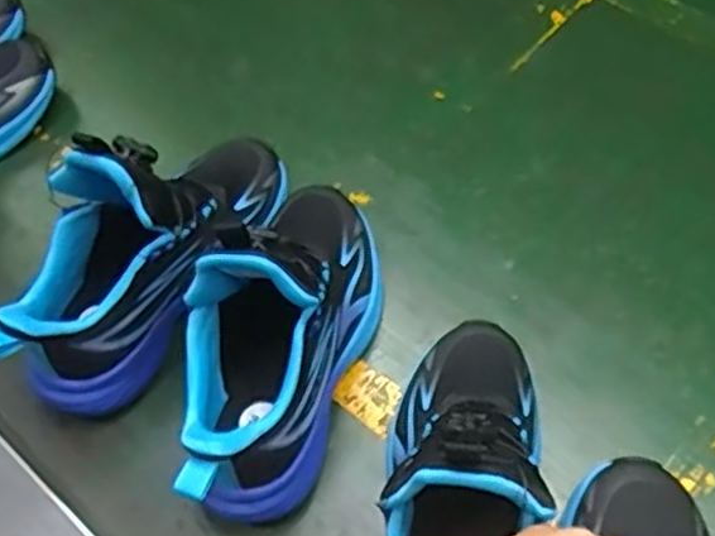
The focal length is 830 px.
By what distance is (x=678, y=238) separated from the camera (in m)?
0.596

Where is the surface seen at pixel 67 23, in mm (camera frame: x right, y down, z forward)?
(-259, -219, 745)

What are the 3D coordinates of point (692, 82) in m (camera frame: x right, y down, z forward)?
(0.270, -0.149, 0.670)

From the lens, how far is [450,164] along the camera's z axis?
2.117 ft

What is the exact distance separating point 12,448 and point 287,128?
1.054 ft

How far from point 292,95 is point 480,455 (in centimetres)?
42.0

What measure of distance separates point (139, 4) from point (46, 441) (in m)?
0.417

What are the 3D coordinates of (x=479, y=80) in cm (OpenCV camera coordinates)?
(10.1, -15.5, 68.8)

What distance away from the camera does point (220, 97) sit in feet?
2.327

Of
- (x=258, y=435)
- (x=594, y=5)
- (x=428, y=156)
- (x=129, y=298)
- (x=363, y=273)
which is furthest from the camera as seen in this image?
(x=594, y=5)

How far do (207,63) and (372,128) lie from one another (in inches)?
6.66

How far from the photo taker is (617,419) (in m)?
0.525

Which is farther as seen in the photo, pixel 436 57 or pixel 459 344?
pixel 436 57

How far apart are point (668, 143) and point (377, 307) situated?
0.878 feet

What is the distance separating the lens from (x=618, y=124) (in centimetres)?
64.8

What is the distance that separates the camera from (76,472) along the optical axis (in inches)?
21.43

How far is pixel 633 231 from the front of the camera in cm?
59.9

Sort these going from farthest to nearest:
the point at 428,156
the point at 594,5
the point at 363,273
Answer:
the point at 594,5
the point at 428,156
the point at 363,273

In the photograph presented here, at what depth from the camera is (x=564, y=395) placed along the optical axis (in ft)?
1.741

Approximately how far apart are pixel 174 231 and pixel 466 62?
31.3 cm

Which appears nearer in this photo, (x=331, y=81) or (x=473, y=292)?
(x=473, y=292)

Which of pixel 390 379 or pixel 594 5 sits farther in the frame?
pixel 594 5

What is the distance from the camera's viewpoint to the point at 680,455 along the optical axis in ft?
1.677
